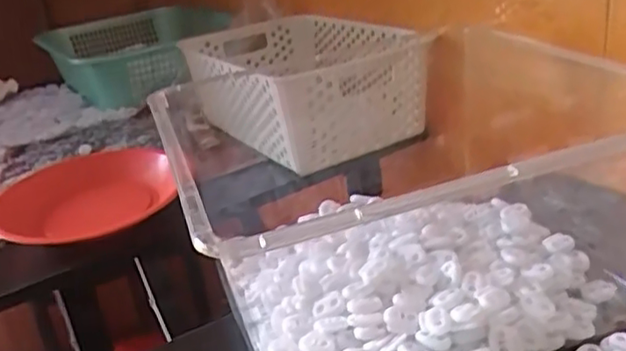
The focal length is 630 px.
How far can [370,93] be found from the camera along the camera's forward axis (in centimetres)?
68.2

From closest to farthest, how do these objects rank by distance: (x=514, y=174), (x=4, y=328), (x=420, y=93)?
(x=514, y=174) → (x=420, y=93) → (x=4, y=328)

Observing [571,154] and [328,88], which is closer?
[571,154]

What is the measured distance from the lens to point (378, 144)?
2.347ft

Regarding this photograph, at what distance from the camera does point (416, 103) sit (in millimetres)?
724

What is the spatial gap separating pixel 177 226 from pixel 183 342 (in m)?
0.140

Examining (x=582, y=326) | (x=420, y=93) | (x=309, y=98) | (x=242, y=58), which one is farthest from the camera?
(x=242, y=58)

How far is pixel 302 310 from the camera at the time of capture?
0.420 metres

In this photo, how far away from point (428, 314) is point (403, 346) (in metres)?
0.027

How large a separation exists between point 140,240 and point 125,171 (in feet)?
0.504

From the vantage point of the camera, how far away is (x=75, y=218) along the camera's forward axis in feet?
2.366

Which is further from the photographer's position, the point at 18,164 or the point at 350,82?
the point at 18,164

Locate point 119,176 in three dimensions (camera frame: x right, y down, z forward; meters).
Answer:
(-0.220, 0.002, 0.717)

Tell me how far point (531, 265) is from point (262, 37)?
598 mm

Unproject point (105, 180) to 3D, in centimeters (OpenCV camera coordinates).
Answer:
(-23.0, 0.5, 69.8)

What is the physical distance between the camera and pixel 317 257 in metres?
0.471

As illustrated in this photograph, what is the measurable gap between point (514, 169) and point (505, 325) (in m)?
0.130

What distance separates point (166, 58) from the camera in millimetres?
908

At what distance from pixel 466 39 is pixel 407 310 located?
0.960 ft

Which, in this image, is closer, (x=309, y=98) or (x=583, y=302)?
(x=583, y=302)

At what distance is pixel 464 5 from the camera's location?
1.434m

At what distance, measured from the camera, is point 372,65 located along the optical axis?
674mm

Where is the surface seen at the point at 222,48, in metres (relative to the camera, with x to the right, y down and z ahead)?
(-0.129, -0.181, 0.900)
